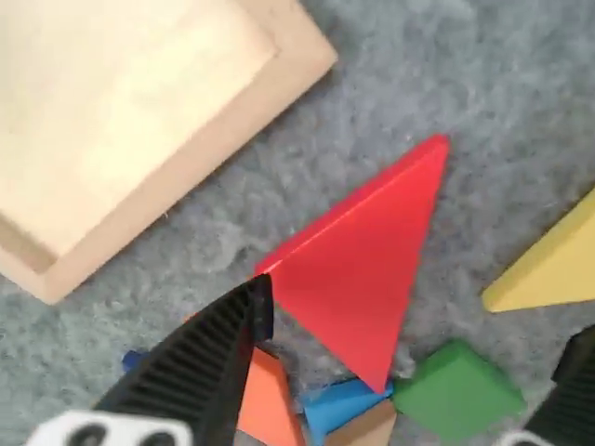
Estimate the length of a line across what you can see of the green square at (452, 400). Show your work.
Actual size ≈ 3.7 cm
Edge pixels: (420, 424), (496, 368)
Size in the image = √((496 - 420)² + (424 - 368)²) = 94 px
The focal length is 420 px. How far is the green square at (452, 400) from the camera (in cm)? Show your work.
Depth = focal length · actual size / size in the image = 420 · 3.7 / 94 = 16.5 cm
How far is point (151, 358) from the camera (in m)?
0.089
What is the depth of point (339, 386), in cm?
16.7
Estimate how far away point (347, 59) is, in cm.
11.1
